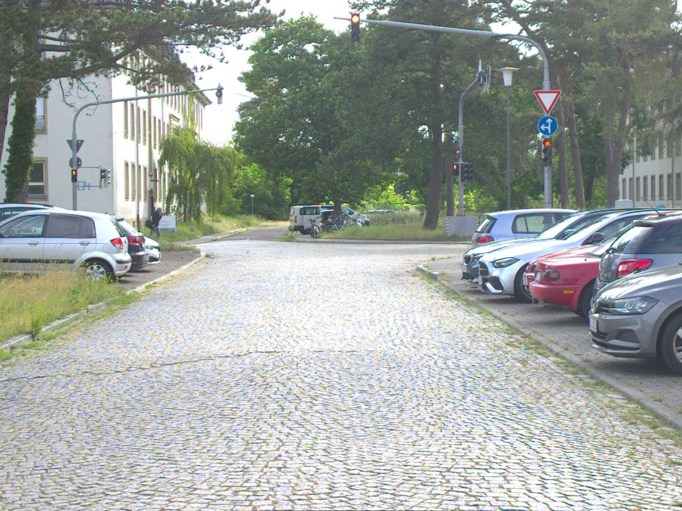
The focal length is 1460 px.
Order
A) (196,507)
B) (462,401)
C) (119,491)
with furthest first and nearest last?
(462,401), (119,491), (196,507)

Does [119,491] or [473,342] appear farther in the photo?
[473,342]

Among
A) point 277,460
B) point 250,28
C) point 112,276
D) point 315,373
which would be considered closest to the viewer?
point 277,460

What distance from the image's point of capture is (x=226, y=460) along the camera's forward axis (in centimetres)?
871

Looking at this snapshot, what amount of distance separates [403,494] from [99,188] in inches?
2769

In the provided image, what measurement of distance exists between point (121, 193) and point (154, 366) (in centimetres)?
6339

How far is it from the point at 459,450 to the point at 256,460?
133cm

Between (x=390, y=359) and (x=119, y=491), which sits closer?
(x=119, y=491)

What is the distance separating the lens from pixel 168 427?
1020 cm

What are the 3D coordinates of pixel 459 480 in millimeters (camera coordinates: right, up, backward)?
(655, -1242, -8102)

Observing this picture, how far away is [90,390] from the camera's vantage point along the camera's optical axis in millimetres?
12360

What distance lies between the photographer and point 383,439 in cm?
957

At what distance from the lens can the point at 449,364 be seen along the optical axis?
14.2m

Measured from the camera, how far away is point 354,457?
28.8 feet

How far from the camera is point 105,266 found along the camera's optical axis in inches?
1096

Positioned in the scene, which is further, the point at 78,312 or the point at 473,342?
the point at 78,312

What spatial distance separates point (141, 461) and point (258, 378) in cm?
418

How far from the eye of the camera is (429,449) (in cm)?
912

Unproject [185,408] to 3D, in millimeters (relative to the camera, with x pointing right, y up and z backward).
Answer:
(-1175, -1147, -11058)

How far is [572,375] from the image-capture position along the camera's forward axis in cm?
1389

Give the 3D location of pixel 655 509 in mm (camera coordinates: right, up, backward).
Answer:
(1638, -1313, -7596)

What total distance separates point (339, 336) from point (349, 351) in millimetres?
1445

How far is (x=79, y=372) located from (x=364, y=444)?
17.5 feet
